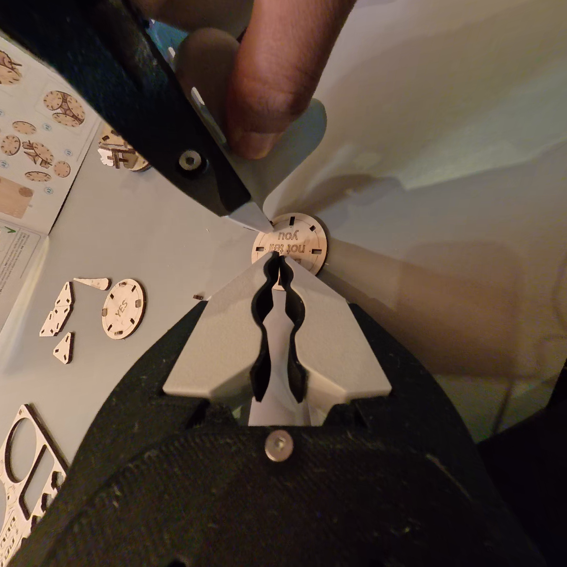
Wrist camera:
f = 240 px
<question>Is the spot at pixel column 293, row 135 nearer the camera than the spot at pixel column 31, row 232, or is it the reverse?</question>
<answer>I'd say the spot at pixel column 293, row 135.</answer>
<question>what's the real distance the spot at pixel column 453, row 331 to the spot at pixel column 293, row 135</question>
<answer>It's about 11.5 cm.</answer>
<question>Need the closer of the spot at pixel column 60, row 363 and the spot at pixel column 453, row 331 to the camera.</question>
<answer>Looks like the spot at pixel column 453, row 331.</answer>
